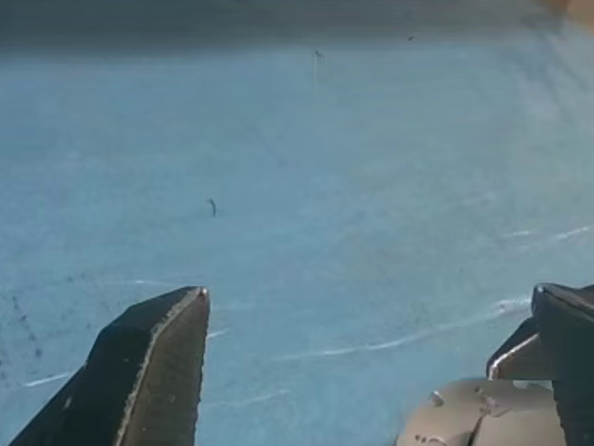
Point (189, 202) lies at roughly 30.6 cm from the camera.
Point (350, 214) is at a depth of 32.6 cm.
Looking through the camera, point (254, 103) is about 39.3 cm away.
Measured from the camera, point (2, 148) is 30.9 cm away.
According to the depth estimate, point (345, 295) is 27.6 cm from the camera.
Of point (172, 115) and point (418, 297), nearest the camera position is point (418, 297).
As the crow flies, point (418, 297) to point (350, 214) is 6.0 cm.
